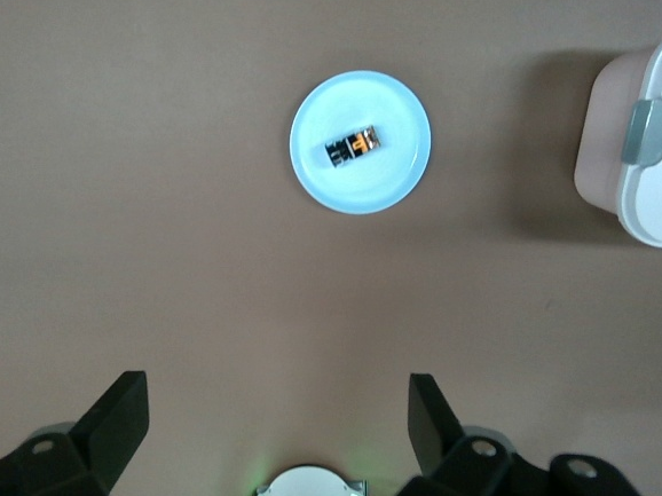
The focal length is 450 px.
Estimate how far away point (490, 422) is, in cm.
71.3
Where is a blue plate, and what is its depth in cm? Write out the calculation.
Position in the image: (361, 195)
Edges: (360, 71), (360, 213)
Size in pixels = 213 - 71 = 142 px
Real size ~ 18.7 cm
Distance from the camera = focal length * real size / size in pixels = 450 * 18.7 / 142 = 59.3 cm
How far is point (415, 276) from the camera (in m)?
0.652
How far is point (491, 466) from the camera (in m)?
0.098
